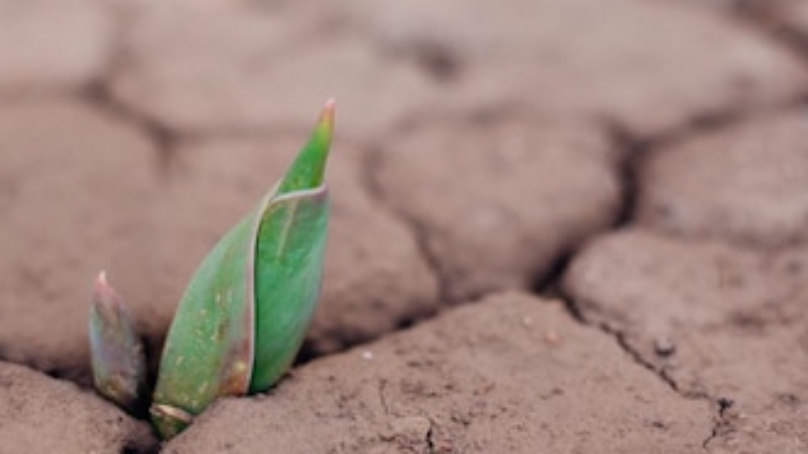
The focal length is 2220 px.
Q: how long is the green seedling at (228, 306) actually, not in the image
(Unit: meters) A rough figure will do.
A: 0.06 m.
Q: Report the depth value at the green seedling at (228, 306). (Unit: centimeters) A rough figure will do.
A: 33 cm.
